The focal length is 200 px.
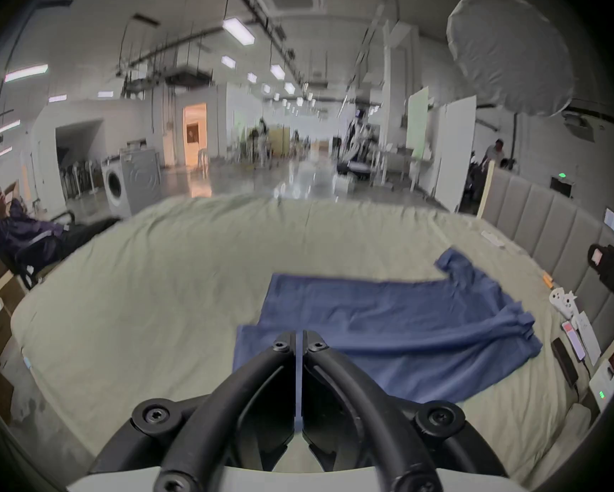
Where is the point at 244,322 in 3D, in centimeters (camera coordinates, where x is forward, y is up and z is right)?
(32.3, -13.1, -10.6)

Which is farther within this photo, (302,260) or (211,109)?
(211,109)

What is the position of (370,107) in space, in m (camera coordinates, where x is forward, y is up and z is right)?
(5.955, 4.933, 2.316)

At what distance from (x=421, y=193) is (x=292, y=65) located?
6489 mm

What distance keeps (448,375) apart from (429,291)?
21.1cm

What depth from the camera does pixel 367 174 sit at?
12.605 feet

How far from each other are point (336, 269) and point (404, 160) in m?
5.288

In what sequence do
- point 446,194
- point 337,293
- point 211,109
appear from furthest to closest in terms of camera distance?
point 211,109
point 446,194
point 337,293

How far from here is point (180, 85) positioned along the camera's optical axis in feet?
14.420

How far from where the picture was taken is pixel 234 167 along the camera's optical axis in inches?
208.80

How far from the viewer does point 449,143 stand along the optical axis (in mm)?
2435

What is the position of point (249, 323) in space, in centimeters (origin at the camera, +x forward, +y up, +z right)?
(32.2, -13.2, -9.8)

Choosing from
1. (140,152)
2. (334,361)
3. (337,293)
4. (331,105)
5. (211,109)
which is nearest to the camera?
(334,361)

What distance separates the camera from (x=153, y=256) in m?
0.465

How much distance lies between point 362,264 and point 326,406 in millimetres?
449

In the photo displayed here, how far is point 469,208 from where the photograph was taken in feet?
10.509

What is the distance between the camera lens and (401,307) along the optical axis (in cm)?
36.9

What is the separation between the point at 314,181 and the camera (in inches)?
150.61

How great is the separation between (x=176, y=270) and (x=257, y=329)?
0.909 ft

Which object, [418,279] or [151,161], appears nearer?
[418,279]

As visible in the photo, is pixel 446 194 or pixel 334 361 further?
pixel 446 194

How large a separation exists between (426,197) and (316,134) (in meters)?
4.934

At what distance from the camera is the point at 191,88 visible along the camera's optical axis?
16.062 feet
